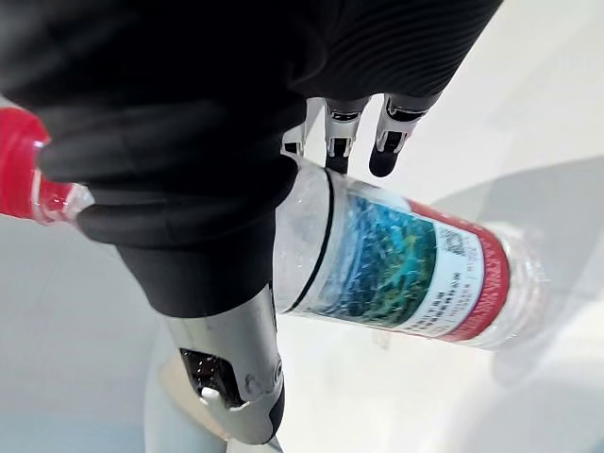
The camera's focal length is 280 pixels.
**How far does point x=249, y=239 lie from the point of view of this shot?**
0.061 meters.

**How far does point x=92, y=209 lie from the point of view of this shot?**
0.055 meters.

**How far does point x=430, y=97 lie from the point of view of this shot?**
0.087 meters.

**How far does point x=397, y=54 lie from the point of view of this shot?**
0.064 meters.

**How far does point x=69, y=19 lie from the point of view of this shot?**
0.036 meters.

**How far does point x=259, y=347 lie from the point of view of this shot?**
0.076 meters.

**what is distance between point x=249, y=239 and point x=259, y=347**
0.033 meters.

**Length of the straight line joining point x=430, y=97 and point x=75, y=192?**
0.125 meters.

